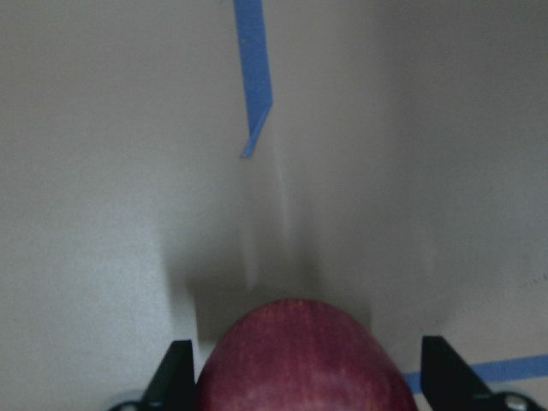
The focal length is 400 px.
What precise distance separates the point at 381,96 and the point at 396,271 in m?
0.067

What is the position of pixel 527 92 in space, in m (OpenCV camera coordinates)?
(0.093, -0.042, 0.147)

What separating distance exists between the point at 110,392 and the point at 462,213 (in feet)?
0.511

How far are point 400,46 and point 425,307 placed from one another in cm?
10.0

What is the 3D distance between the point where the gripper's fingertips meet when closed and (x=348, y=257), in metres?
0.041

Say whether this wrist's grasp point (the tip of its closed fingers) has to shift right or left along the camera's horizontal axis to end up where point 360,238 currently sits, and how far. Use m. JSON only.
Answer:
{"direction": "right", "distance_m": 0.021}

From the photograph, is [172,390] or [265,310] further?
[265,310]

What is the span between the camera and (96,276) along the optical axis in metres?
0.152

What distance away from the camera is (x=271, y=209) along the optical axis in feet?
0.494

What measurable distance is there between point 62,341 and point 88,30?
117mm

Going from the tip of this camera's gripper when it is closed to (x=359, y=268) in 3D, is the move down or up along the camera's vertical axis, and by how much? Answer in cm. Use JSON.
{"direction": "up", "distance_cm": 3.3}

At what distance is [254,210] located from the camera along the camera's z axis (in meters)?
0.150

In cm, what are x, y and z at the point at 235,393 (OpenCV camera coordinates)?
(-1.1, 5.2, 10.9)

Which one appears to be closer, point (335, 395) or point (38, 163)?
point (335, 395)

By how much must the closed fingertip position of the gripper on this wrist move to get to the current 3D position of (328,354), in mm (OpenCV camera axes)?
(3, -16, -48)

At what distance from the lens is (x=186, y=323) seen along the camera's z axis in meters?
0.156

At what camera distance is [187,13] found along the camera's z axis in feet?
0.460

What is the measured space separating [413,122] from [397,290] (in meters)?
0.065

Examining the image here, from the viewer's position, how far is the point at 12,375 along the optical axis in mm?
157

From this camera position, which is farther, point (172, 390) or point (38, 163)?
point (38, 163)

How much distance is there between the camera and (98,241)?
0.150 meters

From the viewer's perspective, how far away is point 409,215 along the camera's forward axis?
152mm

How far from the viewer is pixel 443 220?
0.153 metres

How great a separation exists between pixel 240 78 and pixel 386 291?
98 mm

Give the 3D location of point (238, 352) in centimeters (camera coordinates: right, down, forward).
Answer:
(-1.1, 4.4, 12.0)
